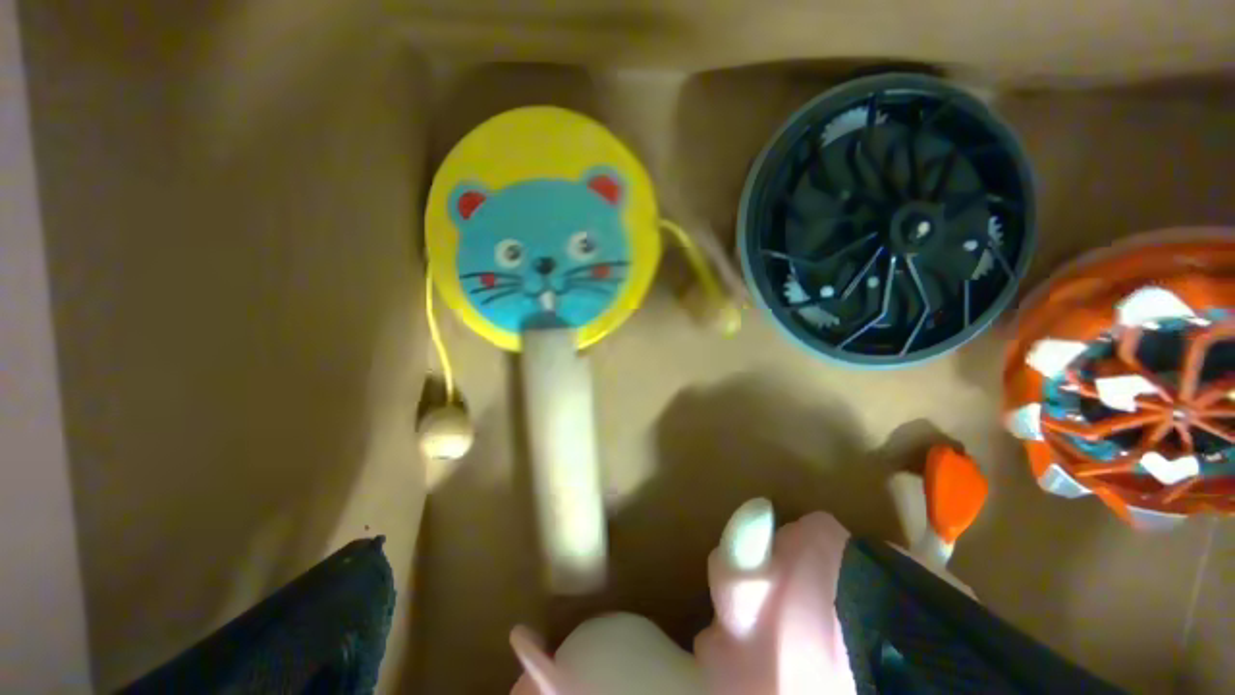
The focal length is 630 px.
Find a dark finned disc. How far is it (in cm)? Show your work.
Position in the image: (886, 219)
Edge pixels: (738, 221), (1035, 221)
Size in pixels = 1035 - 738 = 297 px
Actual size ≈ 5.3 cm
Distance = focal length × actual size / size in pixels = 630 × 5.3 / 297 = 11.2 cm
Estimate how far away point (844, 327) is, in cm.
11.8
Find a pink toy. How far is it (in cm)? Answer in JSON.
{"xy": [761, 603], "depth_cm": 13.0}
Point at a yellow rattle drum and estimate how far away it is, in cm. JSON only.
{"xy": [535, 230], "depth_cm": 13.2}
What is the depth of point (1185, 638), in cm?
14.6
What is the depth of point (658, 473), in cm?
14.7
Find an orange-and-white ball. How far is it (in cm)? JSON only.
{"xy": [1131, 387], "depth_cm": 11.5}
